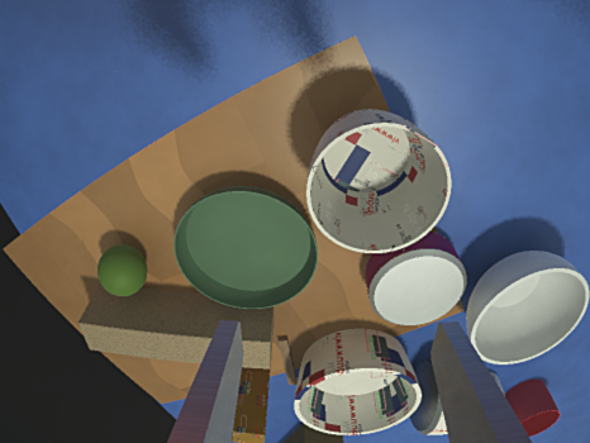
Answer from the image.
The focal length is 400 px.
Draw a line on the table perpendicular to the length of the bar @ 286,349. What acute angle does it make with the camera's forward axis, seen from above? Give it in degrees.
83

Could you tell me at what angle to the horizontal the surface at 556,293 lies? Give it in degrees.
57

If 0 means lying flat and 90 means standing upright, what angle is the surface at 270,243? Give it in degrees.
0

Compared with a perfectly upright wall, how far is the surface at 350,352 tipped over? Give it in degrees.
7

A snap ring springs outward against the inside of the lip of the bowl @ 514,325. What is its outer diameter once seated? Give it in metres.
0.112

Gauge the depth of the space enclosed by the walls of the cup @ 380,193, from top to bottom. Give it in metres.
0.062

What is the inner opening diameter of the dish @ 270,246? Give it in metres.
0.113

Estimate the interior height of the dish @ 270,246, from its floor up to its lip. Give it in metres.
0.018

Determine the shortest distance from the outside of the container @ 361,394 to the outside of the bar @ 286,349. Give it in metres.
0.007

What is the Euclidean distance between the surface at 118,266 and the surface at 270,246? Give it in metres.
0.128

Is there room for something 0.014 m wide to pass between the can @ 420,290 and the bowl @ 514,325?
no

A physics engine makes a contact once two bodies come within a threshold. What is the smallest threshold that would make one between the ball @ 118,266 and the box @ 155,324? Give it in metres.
0.016

